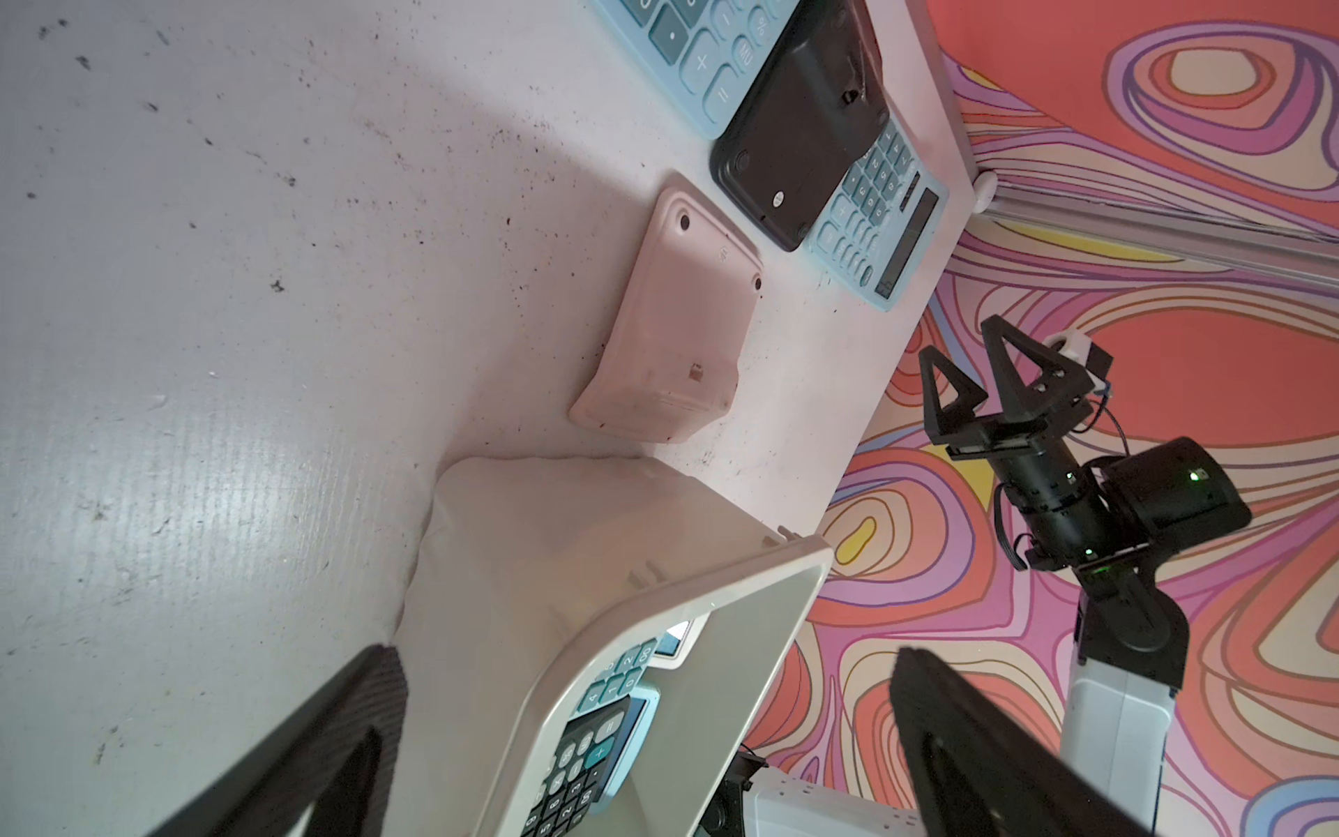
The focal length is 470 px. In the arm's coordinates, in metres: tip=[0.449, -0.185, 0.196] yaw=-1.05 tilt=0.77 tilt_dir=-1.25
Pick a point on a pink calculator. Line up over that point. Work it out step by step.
Pink calculator: at (671, 326)
Going straight down, the gripper lands at: (386, 354)
Offset right in the picture ≈ 0.143 m
Offset up in the picture ≈ -0.024 m, ignoring height (the point only appears above the landing spot because of the viewpoint)
Picture right, in the arm's axes = (cos(yaw), sin(yaw)) = (cos(-1.05), sin(-1.05)) = (0.498, -0.867)
Picture up, in the arm's axes = (-sin(yaw), cos(yaw)) = (0.867, 0.498)
Move = offset right × picture right + offset up × picture up = 0.143 × (0.498, -0.867) + (-0.024) × (0.867, 0.498) = (0.050, -0.136) m
New position = tip + move = (0.449, -0.185) + (0.050, -0.136) = (0.499, -0.321) m
Length of the move = √(0.050² + (-0.136)²) = 0.145 m
Lined up already (within 0.02 m)? 0.145 ≥ 0.02, so no
